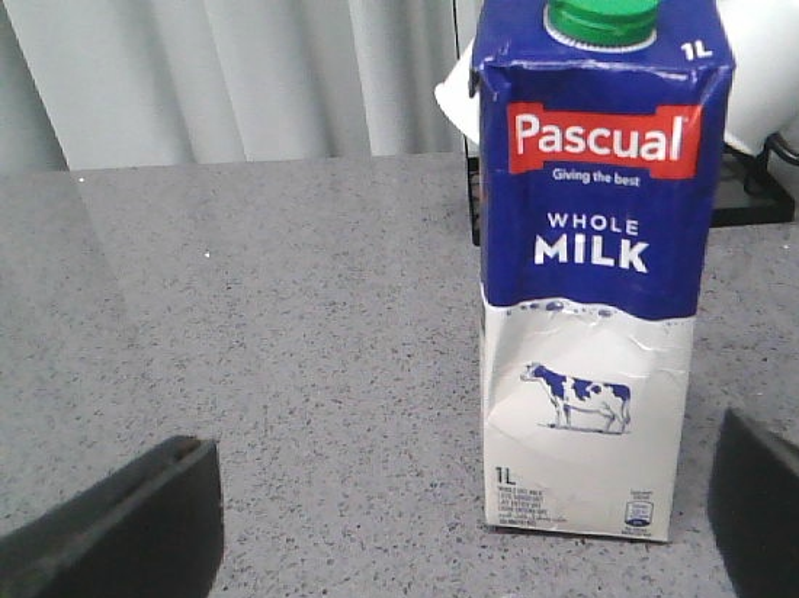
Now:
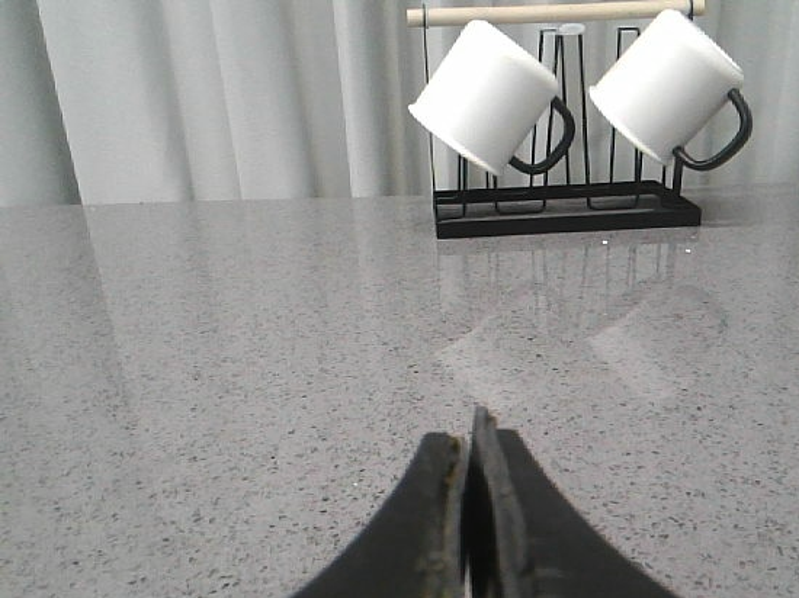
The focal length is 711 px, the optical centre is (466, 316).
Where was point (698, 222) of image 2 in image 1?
[789, 218]
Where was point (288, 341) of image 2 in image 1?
[303, 459]
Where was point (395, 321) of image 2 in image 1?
[429, 419]
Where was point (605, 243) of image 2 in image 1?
hidden
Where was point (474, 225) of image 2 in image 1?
hidden
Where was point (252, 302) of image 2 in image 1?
[260, 374]
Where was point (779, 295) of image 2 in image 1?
out of view
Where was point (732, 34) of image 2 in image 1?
out of view
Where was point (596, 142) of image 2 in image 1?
hidden
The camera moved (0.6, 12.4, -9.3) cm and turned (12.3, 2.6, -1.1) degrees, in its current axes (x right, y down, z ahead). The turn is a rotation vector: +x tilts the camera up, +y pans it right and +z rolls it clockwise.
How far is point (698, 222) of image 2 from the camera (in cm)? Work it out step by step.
Same point in image 1: (789, 218)
Lens distortion: small
Without the rotation = (789, 218) rotated by (-12.3, -2.6, 1.1) degrees = (749, 378)
Shift in y = 378 - 222 = 156 px
Pixels from centre = 378 - 316 = 62 px
Depth = (focal length * move down - pixels from centre * move ahead) / shift = (711 * 12.4 - 62 * (-9.3)) / 156 = (8816.4 - (-576.6)) / 156 = 9393 / 156 = 60.2 cm
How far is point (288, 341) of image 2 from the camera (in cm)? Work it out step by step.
Same point in image 1: (303, 459)
Lens distortion: small
Without the rotation = (303, 459) rotated by (-12.3, -2.6, 1.1) degrees = (251, 627)
Shift in y = 627 - 341 = 286 px
Pixels from centre = 627 - 316 = 311 px
Depth = (focal length * move down - pixels from centre * move ahead) / shift = (711 * 12.4 - 311 * (-9.3)) / 286 = (8816.4 - (-2892.3)) / 286 = 11708.7 / 286 = 40.9 cm
